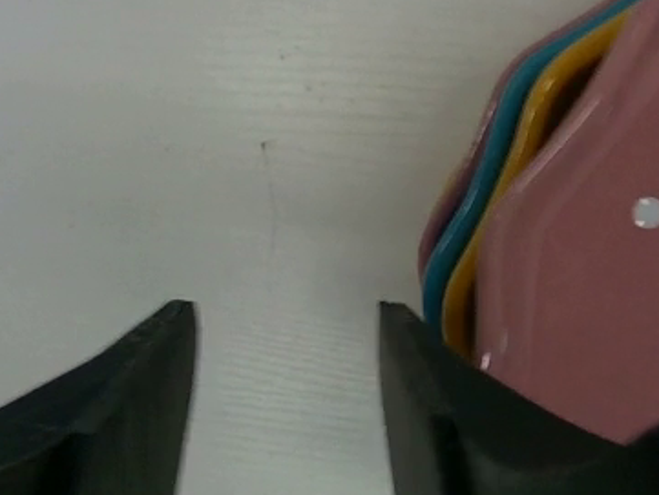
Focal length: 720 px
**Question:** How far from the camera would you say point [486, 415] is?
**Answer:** 8.6 cm.

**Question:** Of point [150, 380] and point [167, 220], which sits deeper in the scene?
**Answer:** Point [167, 220].

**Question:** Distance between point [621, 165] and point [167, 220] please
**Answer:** 17.5 cm.

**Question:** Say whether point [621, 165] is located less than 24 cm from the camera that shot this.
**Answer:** Yes.

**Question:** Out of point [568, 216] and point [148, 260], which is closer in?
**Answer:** Point [568, 216].

